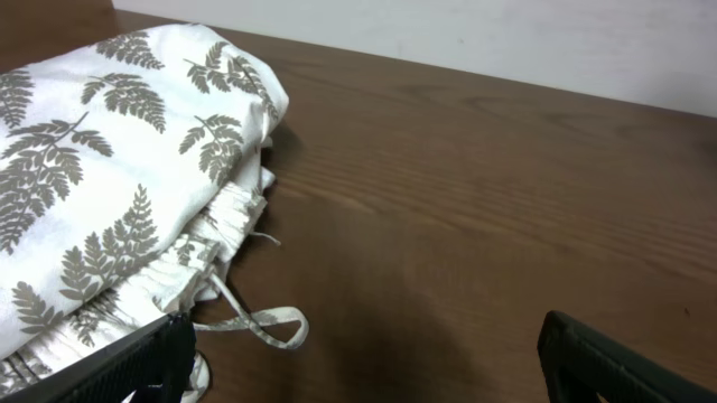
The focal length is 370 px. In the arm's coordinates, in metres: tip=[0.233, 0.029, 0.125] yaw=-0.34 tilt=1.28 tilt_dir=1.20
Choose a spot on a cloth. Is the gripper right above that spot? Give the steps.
Cloth: at (136, 116)
Spot straight below the gripper: below the image
Error right in the image ≈ -0.146 m
Error up in the image ≈ 0.168 m
Image right, in the arm's axes = (cos(yaw), sin(yaw)) = (cos(-0.34), sin(-0.34)) = (0.943, -0.333)
Image up, in the arm's axes = (-sin(yaw), cos(yaw)) = (0.333, 0.943)
Move = error right × image right + error up × image up = -0.146 × (0.943, -0.333) + 0.168 × (0.333, 0.943) = (-0.082, 0.207) m
Target = tip + move = (0.233, 0.029) + (-0.082, 0.207) = (0.151, 0.236) m
Length of the move = √((-0.082)² + 0.207²) = 0.223 m
Lined up (within 0.02 m)? 0.223 ≥ 0.02, so no
